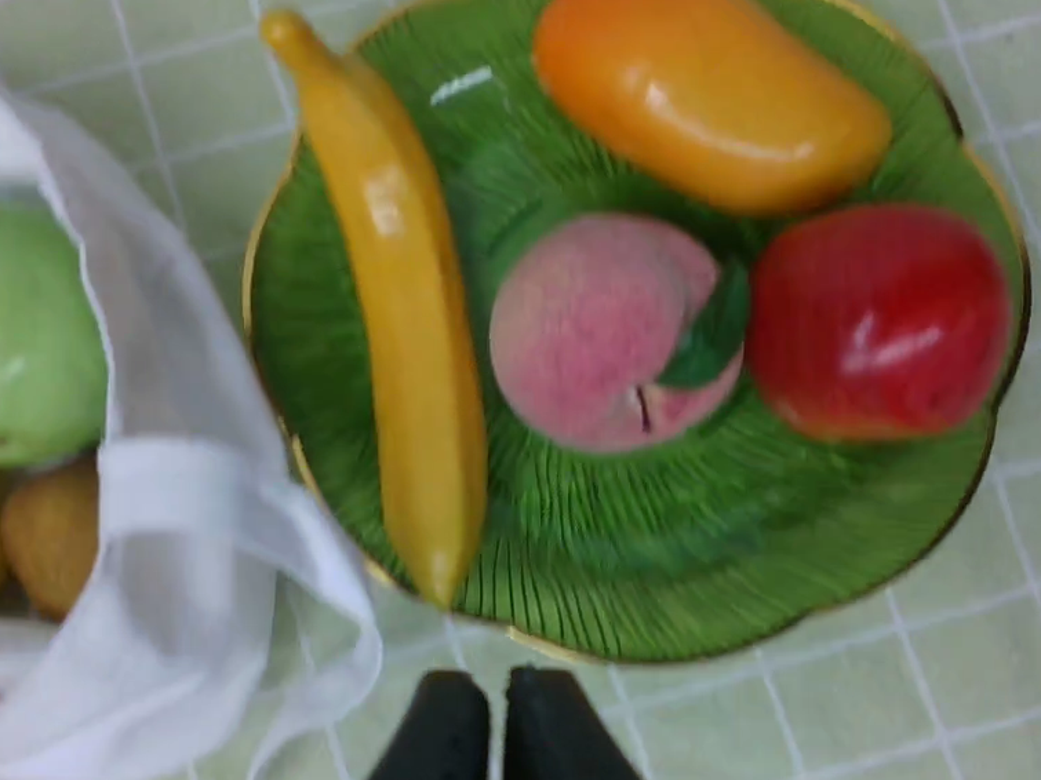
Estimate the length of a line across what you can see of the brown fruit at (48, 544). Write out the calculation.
Actual size ≈ 4.2 cm
Opposite edges: (48, 471), (48, 616)
Size in pixels = 616 - 471 = 145 px
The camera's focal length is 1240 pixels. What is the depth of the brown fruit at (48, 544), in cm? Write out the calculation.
Distance = focal length * actual size / size in pixels = 1240 * 4.2 / 145 = 35.9 cm
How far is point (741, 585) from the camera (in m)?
0.41
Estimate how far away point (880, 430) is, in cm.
36.7
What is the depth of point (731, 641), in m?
0.39
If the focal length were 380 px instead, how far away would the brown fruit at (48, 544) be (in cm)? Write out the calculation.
Distance = focal length * actual size / size in pixels = 380 * 4.2 / 145 = 11.0 cm
